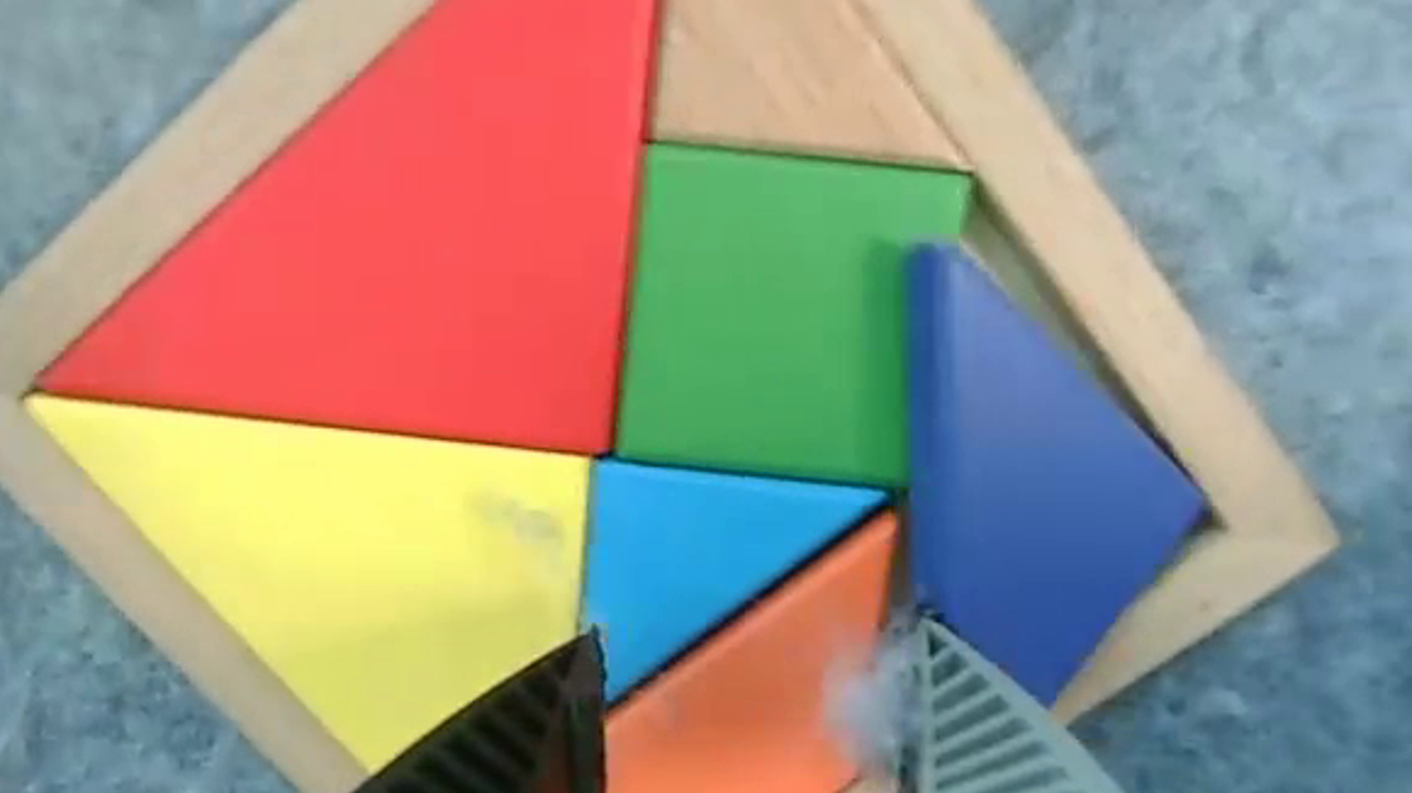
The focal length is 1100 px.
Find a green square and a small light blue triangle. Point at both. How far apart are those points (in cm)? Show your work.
Green square: at (777, 312), depth ~ 12.2 cm
Small light blue triangle: at (702, 553), depth ~ 13.0 cm
Offset in the image plane ~ 2.8 cm
Depth offset = 13.0 - 12.2 = 0.8 cm
Straight-line distance = sqrt(offset in the image plane**2 + depth offset**2) = sqrt(2.8**2 + 0.8**2) = 2.9 cm
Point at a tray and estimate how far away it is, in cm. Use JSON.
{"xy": [161, 222], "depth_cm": 12.6}
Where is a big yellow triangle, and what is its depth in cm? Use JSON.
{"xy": [329, 553], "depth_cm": 13.4}
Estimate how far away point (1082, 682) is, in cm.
13.3
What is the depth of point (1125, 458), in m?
0.125
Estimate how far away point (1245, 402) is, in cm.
12.4
